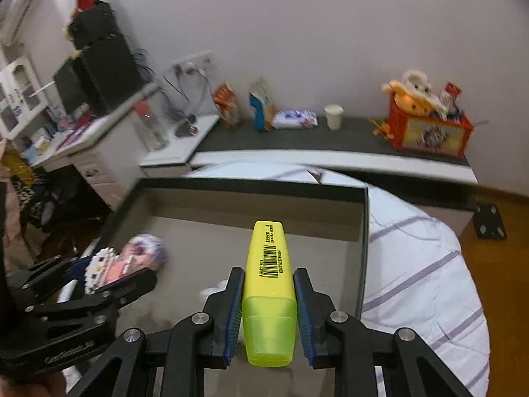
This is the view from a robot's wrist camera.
Distance of the white striped cover from the lens, in meters? Reply in plain English. -> About 0.178 meters.
Distance of the yellow highlighter from the lens, in meters? Reply in plain English. -> About 0.100 meters.
Is the yellow highlighter's width under 0.01 meters? -> No.
